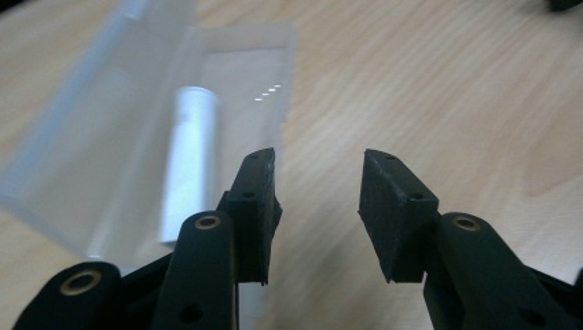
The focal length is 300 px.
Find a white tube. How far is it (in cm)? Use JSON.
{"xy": [190, 158], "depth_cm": 16.2}
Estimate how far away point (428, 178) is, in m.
0.15
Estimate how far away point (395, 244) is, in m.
0.08
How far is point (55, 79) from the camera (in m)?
0.24
